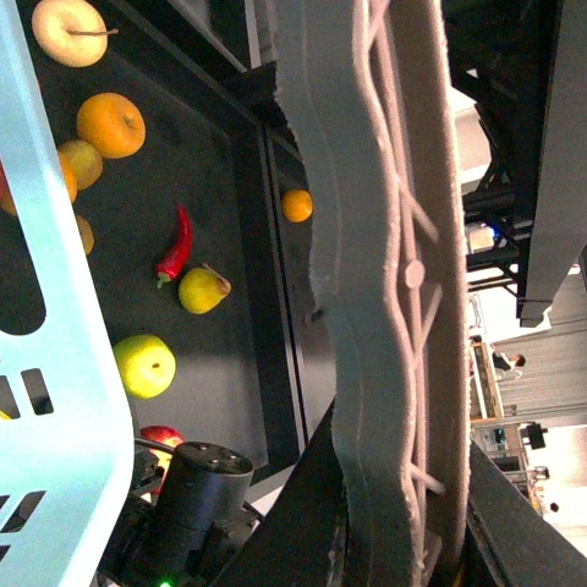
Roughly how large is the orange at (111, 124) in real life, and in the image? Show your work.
Actual span: about 7.6 cm
Edge pixels: (94, 146), (131, 102)
Span in pixels = sqrt((131 - 94)^2 + (146 - 102)^2) = 57 px
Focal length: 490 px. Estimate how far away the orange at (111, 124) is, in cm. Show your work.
Depth = focal length * actual span / span in pixels = 490 * 7.6 / 57 = 65.3 cm
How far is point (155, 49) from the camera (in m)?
0.72
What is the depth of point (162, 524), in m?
0.31
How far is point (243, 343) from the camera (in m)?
0.90
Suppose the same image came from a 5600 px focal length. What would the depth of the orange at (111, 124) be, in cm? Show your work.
Depth = focal length * actual span / span in pixels = 5600 * 7.6 / 57 = 746.7 cm
